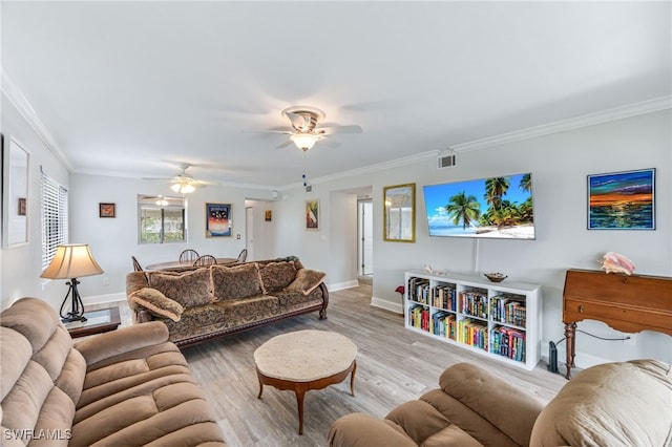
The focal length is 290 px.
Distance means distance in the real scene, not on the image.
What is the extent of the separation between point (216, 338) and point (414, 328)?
2490 millimetres

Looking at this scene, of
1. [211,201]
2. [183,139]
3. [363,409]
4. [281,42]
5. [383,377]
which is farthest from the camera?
[211,201]

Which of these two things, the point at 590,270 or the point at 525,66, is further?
the point at 590,270

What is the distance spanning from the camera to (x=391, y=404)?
228cm

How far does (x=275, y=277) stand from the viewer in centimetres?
425

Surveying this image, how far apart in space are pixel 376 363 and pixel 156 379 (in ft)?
6.54

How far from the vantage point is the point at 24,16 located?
4.65ft

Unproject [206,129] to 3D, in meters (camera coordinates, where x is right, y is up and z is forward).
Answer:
(-1.38, 1.00, 3.05)

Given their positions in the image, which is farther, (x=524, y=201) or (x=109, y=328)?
(x=524, y=201)

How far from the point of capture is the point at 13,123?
2.22 metres

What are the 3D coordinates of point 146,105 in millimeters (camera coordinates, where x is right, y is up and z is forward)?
(-1619, 1009, 2449)

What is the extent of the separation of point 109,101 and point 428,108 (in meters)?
2.71

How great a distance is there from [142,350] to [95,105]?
2078mm

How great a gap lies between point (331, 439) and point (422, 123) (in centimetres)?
274

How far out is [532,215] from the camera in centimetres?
296

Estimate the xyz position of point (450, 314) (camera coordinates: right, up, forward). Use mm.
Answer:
(1481, -1170, 3693)

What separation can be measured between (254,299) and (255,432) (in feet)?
6.06

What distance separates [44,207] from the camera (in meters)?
3.30

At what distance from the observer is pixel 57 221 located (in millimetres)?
3990

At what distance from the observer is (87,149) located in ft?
12.6

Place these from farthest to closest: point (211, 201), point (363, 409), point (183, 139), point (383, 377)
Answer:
point (211, 201) → point (183, 139) → point (383, 377) → point (363, 409)

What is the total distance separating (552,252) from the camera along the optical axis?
3.03m
